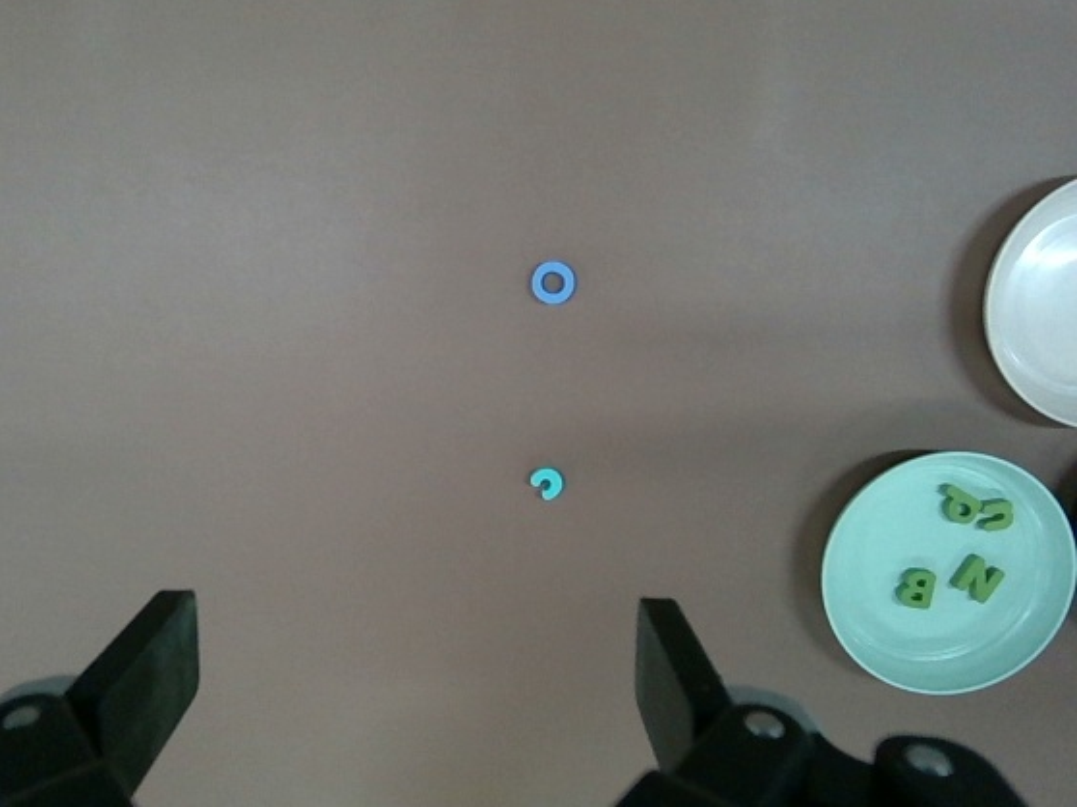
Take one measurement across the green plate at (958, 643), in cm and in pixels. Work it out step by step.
True size ≈ 19.5 cm
Edges: (949, 452), (949, 692)
Size in pixels = 692 − 452 = 240 px
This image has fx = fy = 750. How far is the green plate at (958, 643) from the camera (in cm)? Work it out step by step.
Distance from the camera = focal length × true size ÷ size in pixels = 750 × 19.5 ÷ 240 = 60.9 cm
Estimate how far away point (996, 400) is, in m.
0.59
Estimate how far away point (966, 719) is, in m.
0.62
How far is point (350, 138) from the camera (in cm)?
57.6
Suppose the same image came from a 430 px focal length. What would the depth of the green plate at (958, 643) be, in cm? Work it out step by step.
Distance from the camera = focal length × true size ÷ size in pixels = 430 × 19.5 ÷ 240 = 34.9 cm
